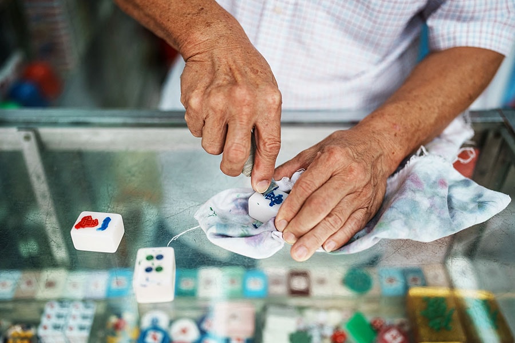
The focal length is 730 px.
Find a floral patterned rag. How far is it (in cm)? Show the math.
Position in the image: (398, 214)
Edges: (206, 232), (506, 195)
Apparent span = √((506 − 206)² + (232 − 195)²) = 302 px
Real span ≈ 29.7 cm
Depth = focal length × real span / apparent span = 730 × 29.7 / 302 = 71.8 cm
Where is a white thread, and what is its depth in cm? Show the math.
Position in the image: (181, 234)
Edges: (166, 244), (199, 225)
Apparent span = √((199 − 166)² + (244 − 225)²) = 38 px
Real span ≈ 3.6 cm
Depth = focal length × real span / apparent span = 730 × 3.6 / 38 = 69.2 cm
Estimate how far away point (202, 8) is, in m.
0.755
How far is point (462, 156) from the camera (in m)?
0.811
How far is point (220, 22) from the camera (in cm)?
73.8
